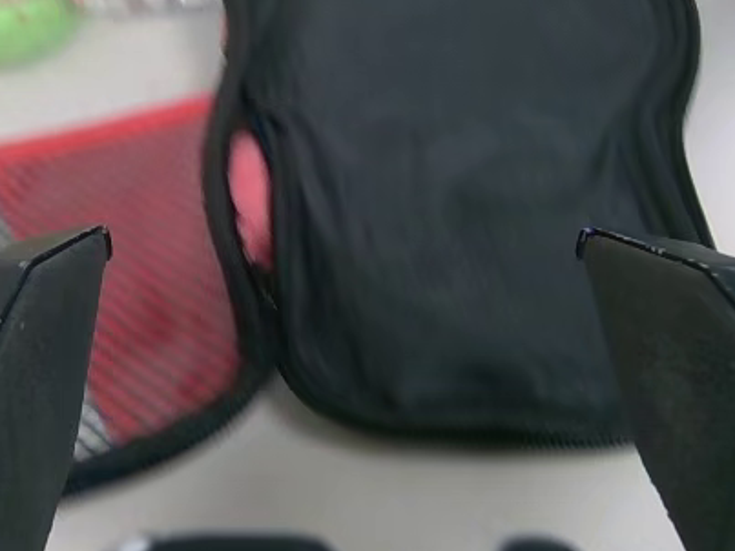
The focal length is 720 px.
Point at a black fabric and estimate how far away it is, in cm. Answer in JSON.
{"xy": [467, 68], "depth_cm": 22.9}
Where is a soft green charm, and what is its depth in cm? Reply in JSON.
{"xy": [15, 8], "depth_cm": 27.1}
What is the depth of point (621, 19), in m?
0.237
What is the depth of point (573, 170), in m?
0.203
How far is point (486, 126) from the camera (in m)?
0.213
